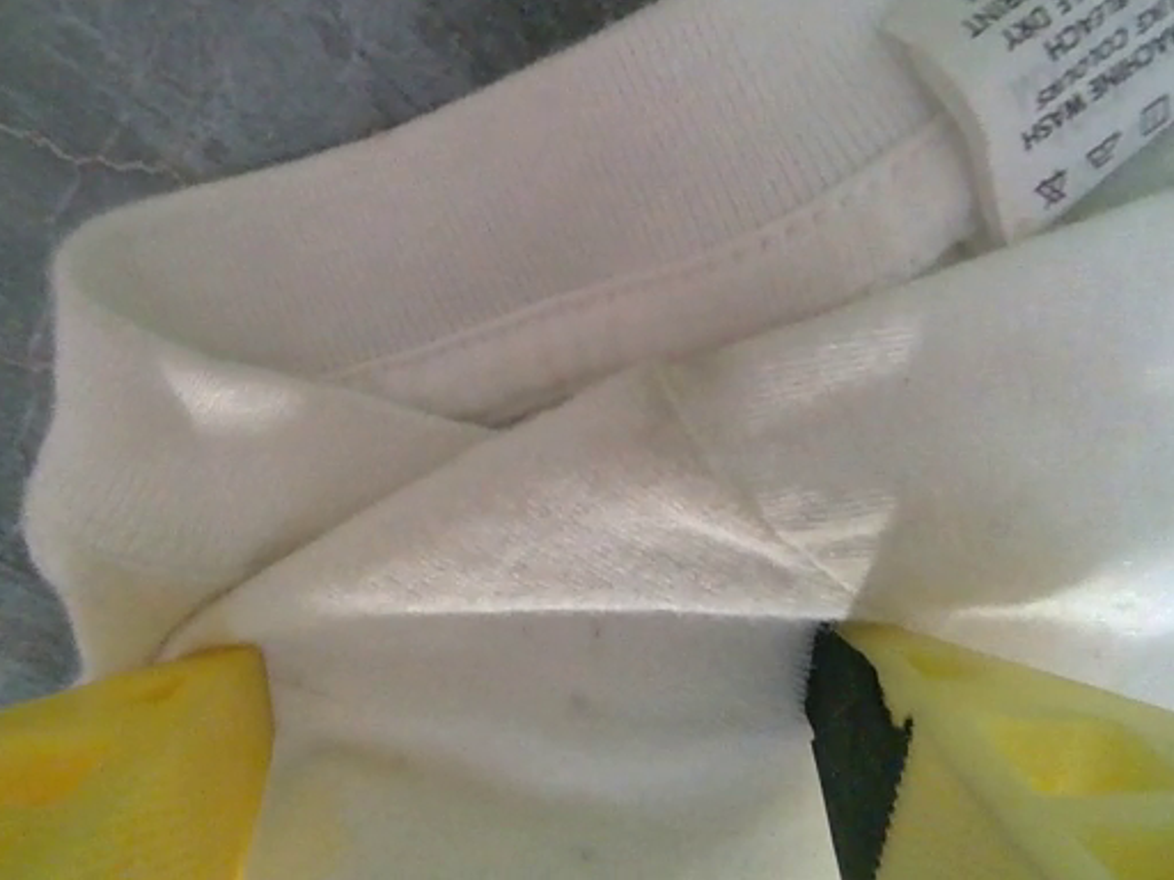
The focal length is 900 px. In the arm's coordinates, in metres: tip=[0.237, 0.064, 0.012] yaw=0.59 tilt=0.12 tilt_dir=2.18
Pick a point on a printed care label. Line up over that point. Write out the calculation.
Printed care label: pixel (1099, 1)
Going straight down, the gripper lands at: (536, 657)
Error right in the picture ~ 0.046 m
Error up in the picture ~ 0.064 m
Picture right, in the arm's axes = (cos(yaw), sin(yaw)) = (cos(0.59), sin(0.59)) = (0.831, 0.556)
Picture up, in the arm's axes = (-sin(yaw), cos(yaw)) = (-0.556, 0.831)
Move = error right * picture right + error up * picture up = 0.046 * (0.831, 0.556) + 0.064 * (-0.556, 0.831) = (0.003, 0.079) m
Target = tip + move = (0.237, 0.064) + (0.003, 0.079) = (0.240, 0.143) m
Length of the move = sqrt(0.003**2 + 0.079**2) = 0.079 m
Lined up before moving (within 0.02 m)? 0.079 >= 0.02, so no
